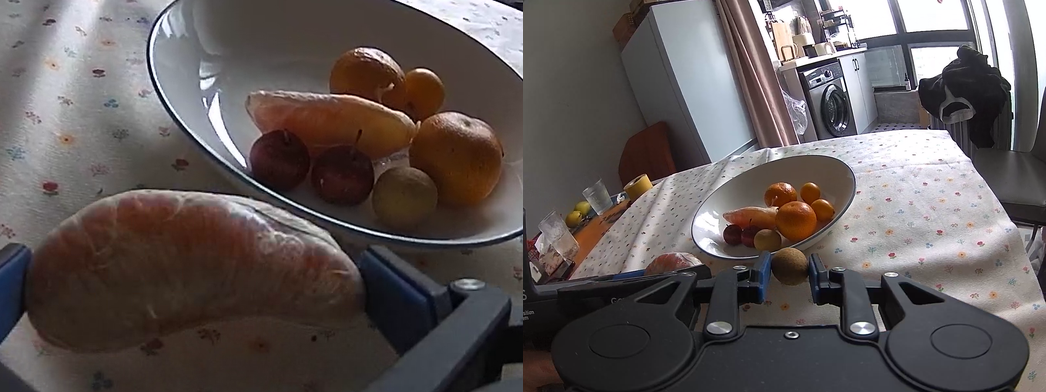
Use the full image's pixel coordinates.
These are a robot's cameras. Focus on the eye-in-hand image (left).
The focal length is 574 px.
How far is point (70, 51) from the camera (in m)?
0.30
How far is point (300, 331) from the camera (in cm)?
18.6
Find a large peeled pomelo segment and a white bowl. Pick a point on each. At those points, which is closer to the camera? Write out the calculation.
Large peeled pomelo segment: pixel (191, 269), depth ≈ 12.5 cm
White bowl: pixel (207, 35), depth ≈ 29.0 cm
Comparison: 12.5 < 29.0
Answer: large peeled pomelo segment
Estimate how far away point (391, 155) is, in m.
0.23
